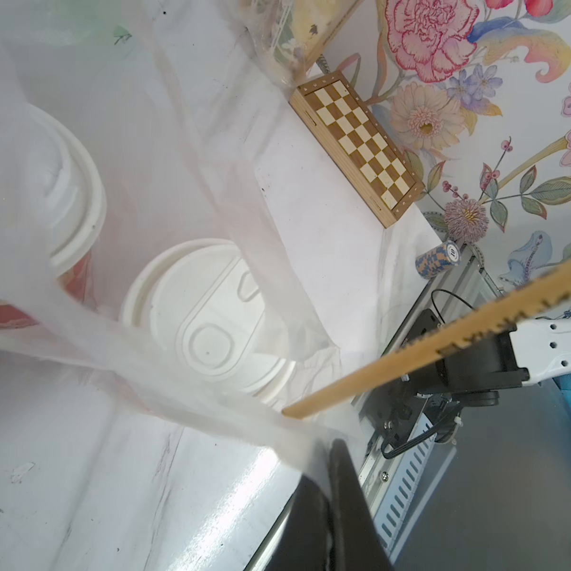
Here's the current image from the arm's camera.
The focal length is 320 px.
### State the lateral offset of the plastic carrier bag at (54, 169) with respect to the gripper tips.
Left: 12.1 centimeters

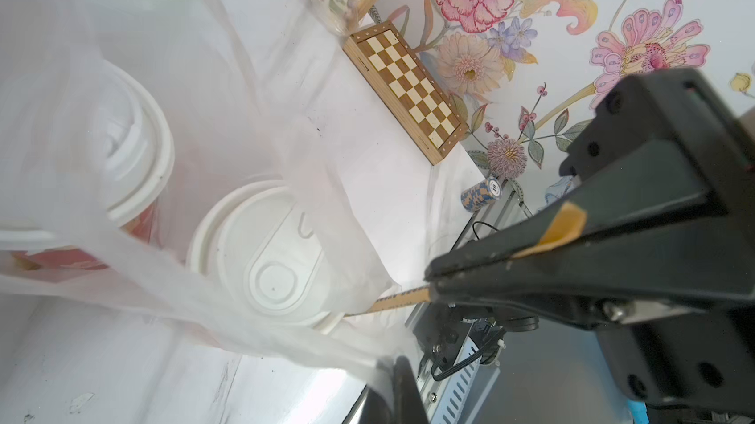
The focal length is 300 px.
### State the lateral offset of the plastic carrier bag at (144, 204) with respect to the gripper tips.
Left: 9.7 centimeters

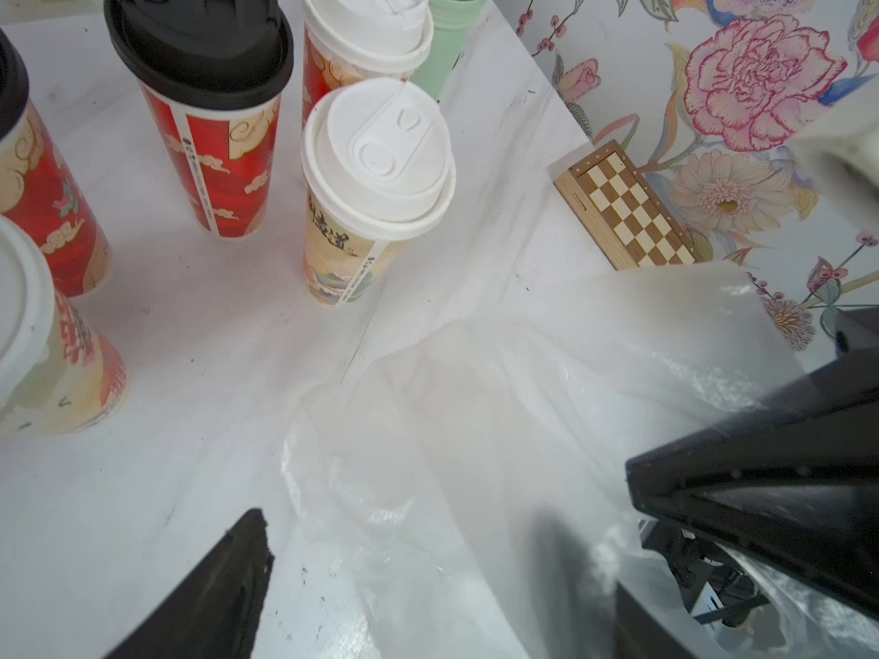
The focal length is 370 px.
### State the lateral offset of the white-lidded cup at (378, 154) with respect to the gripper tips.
Left: 1.1 centimeters

